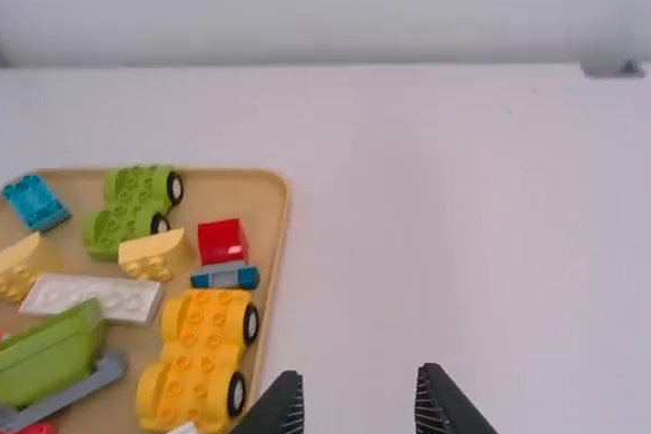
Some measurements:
[INFO] fingertip-to-red block located at 220,239 distance: 263 millimeters.
[INFO] the blue block located at 35,200 left/right from fingers: Left 281 millimeters.
[INFO] the yellow block located at 149,257 lateral offset from the jaws: Left 154 millimeters.
[INFO] the white studded plate located at 124,298 left-right relation to gripper: Left.
[INFO] forward distance from fingertips along the gripper's axis to the white studded plate located at 124,298: 192 millimeters.
[INFO] approach-axis distance from the jaw tips to the yellow block located at 149,257: 206 millimeters.
